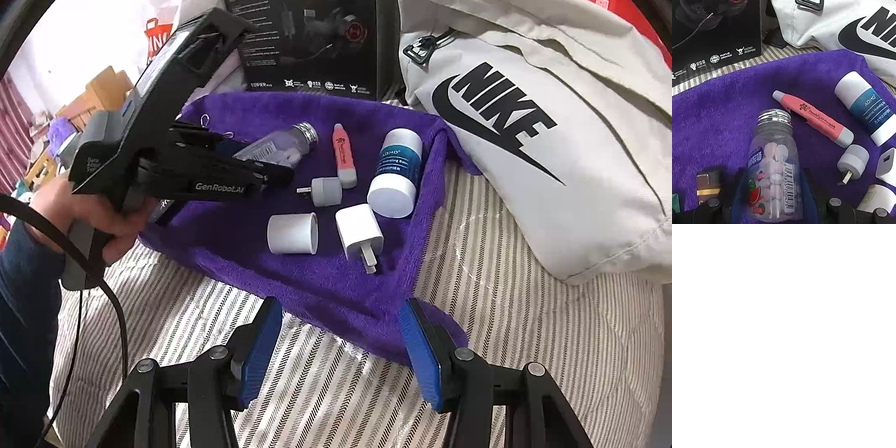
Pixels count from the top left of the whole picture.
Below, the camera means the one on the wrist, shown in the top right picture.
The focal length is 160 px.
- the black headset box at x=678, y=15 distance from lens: 4.4 inches
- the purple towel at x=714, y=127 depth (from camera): 5.5 inches
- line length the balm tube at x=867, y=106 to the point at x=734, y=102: 5.0 inches
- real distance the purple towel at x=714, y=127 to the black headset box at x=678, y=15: 4.9 inches
